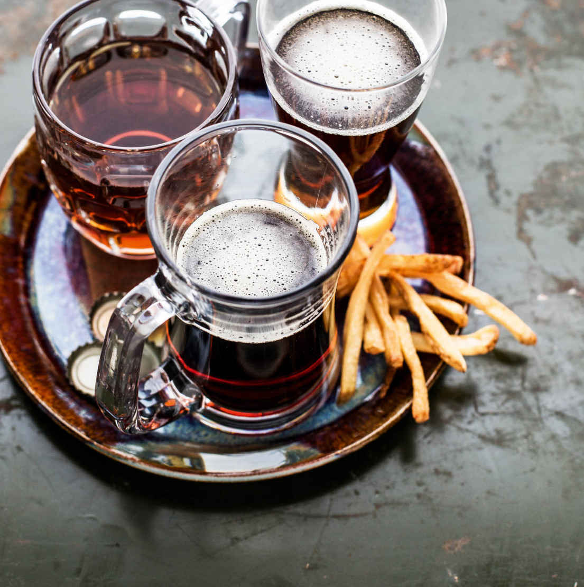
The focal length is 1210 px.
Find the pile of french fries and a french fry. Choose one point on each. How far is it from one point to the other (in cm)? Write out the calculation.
Pile of french fries: at (393, 327), depth ≈ 53.7 cm
French fry: at (359, 317), depth ≈ 53.4 cm
Gap across the image ≈ 1.6 cm
Depth gap = 53.7 - 53.4 = 0.3 cm
Distance = √(gap across the image² + depth gap²) = √(1.6² + 0.3²) = 1.6 cm
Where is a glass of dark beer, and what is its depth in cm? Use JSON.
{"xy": [234, 287], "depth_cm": 48.2}
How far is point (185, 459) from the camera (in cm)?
52.2
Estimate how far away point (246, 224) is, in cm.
50.0
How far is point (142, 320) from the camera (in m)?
0.45
